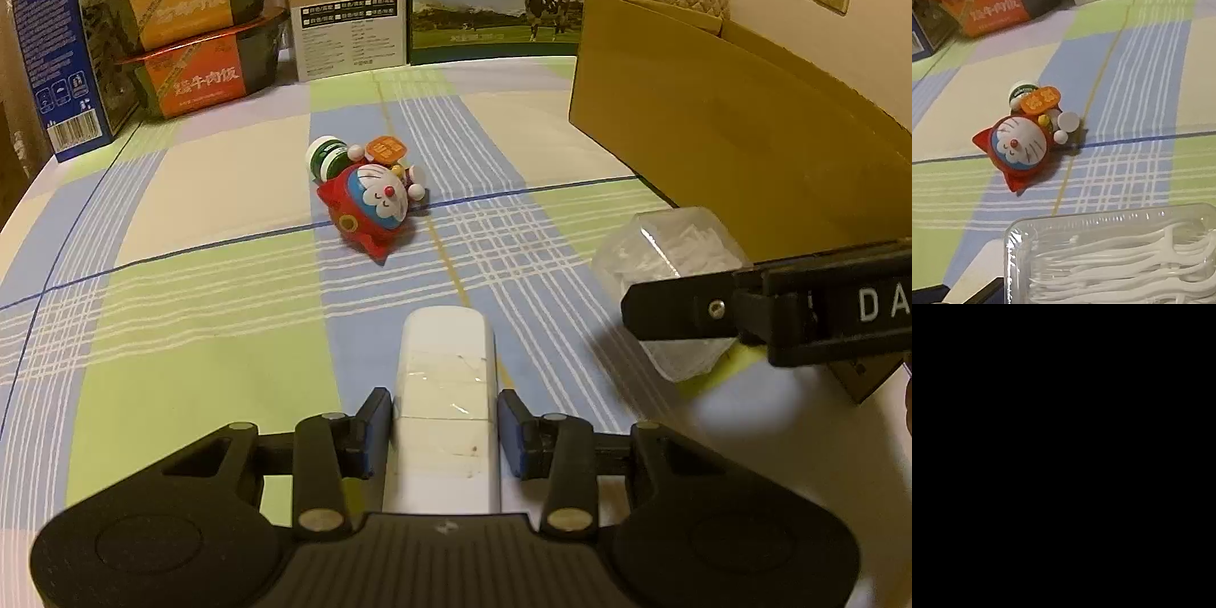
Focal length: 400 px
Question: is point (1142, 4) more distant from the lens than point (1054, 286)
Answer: Yes.

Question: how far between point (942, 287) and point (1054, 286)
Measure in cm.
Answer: 11.6

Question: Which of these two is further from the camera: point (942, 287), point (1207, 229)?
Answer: point (942, 287)

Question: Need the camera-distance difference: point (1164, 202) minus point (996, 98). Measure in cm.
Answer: -17.1

